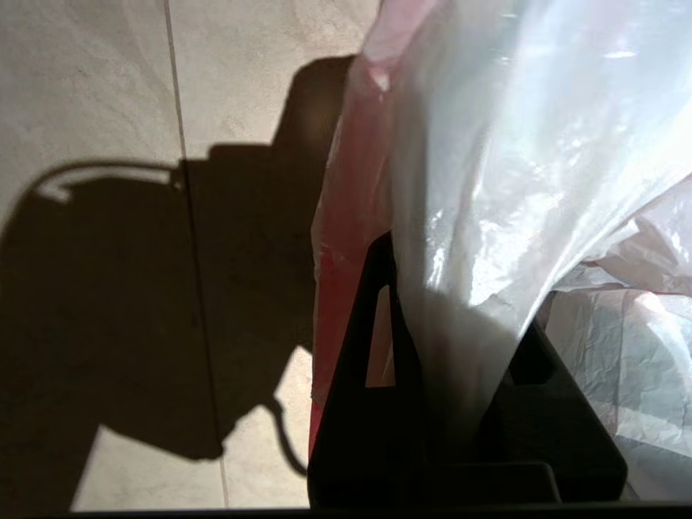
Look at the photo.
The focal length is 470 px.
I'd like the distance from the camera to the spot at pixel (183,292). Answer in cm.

About 36.0 cm.

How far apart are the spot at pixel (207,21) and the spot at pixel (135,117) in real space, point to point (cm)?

My estimate is 8.6 cm.

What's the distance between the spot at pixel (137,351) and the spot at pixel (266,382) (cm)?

They're about 9.8 cm apart.

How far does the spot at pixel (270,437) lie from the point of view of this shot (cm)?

I'd say 37.7 cm.

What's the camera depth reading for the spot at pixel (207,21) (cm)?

The spot at pixel (207,21) sits about 34.3 cm away.

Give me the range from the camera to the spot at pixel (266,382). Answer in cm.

Looks like 37.2 cm.

